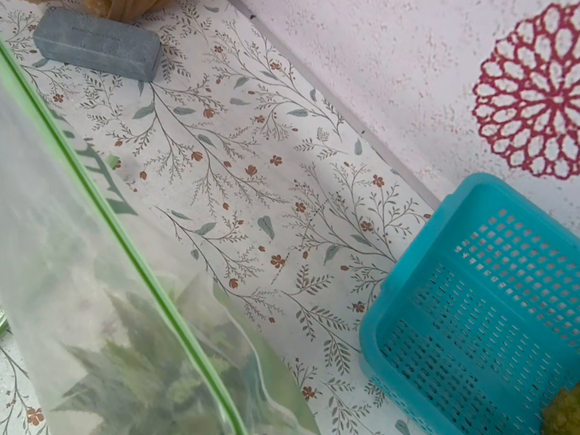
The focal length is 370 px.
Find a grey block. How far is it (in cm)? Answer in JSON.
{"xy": [100, 44], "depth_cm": 51.3}
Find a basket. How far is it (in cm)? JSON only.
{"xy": [506, 314], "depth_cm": 46.5}
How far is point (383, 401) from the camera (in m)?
0.40
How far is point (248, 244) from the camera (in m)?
0.46
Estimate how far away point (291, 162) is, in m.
0.52
